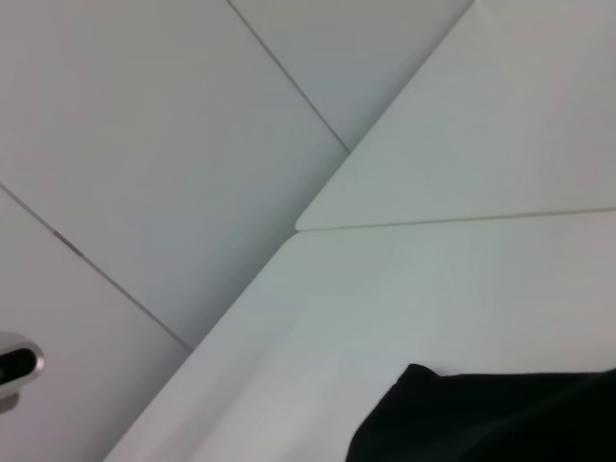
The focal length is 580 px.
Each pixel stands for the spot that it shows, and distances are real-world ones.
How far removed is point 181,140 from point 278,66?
0.186 meters

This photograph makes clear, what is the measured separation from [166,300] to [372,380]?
418 mm

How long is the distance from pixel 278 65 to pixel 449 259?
1.538 ft

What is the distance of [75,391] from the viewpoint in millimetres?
748

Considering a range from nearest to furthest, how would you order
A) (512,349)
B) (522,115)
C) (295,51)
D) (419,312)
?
(512,349)
(419,312)
(522,115)
(295,51)

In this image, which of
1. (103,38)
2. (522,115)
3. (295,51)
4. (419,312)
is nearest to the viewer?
(419,312)

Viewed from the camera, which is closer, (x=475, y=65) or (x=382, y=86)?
(x=475, y=65)

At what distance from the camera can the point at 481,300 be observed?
452mm

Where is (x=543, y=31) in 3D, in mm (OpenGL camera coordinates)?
(293, 258, -751)

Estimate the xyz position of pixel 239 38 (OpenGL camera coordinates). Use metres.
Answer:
(-0.106, 0.277, -0.831)

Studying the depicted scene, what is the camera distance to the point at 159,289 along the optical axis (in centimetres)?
79.6

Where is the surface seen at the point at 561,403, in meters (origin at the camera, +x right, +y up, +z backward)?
(0.138, -0.095, -0.327)

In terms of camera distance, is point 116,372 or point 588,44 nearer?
point 588,44

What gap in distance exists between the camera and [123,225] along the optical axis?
2.521 feet

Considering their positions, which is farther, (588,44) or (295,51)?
(295,51)

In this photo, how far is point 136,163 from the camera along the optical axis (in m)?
0.772

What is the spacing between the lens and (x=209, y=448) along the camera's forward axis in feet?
1.833

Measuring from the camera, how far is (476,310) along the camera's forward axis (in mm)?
447

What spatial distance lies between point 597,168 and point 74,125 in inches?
23.30

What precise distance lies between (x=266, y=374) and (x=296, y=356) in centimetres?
4.0

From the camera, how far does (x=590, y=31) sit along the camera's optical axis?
66.4cm

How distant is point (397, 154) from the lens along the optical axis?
77.9 cm

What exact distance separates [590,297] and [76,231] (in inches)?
23.60
